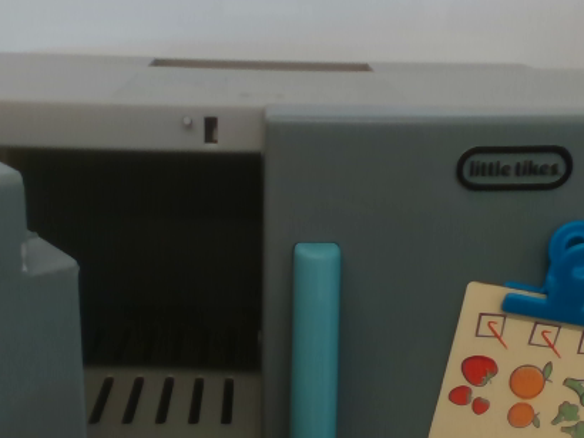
From the look of it, pixel [150, 9] is 47.9 cm from the camera.
From the look of it, pixel [439, 14] is 47.7 cm from the camera.
From the look of it, pixel [97, 27] is 48.2 cm from the camera.
From the look of it, pixel [309, 27] is 48.0 cm from the camera.
From the look of it, pixel [163, 9] is 47.8 cm from the camera.
From the look of it, pixel [272, 4] is 47.7 cm from the camera.
